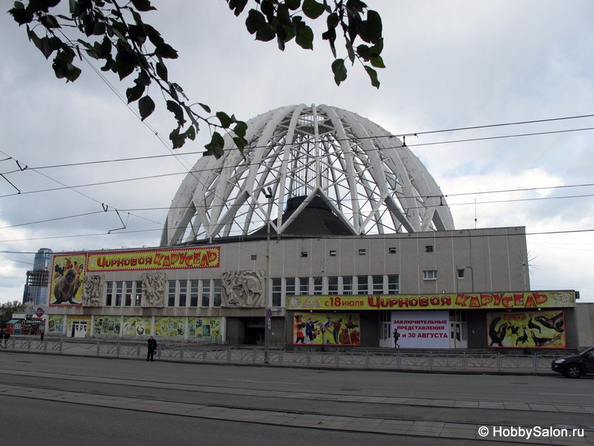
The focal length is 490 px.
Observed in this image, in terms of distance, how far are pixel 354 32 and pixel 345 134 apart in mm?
51567

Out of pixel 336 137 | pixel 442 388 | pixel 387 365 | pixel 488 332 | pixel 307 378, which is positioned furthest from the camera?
pixel 336 137

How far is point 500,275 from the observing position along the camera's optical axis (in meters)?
40.2

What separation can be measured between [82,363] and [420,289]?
27124 mm

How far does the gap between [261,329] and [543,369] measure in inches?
1129

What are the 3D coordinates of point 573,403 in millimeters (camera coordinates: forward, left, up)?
(12859, -7317, -4761)

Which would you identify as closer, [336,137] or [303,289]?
[303,289]

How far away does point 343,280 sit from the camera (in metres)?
44.5

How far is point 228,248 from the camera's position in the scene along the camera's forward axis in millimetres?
48469

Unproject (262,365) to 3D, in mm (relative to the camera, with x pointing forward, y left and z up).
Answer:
(28000, 1994, -8203)

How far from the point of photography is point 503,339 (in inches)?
1378

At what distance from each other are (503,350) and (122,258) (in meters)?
39.5

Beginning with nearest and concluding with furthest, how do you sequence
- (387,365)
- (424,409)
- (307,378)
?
(424,409) → (307,378) → (387,365)

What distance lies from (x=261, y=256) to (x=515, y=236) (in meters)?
22.8

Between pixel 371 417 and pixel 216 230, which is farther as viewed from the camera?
pixel 216 230

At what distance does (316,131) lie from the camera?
2160 inches

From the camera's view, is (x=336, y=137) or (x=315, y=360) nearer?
(x=315, y=360)

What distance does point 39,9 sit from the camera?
383 centimetres

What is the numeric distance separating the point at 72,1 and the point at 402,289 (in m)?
40.5

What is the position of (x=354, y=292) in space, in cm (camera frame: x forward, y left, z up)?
(4369, -518, -622)

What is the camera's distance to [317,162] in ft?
167

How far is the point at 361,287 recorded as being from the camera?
144 ft

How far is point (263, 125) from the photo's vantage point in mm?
59250
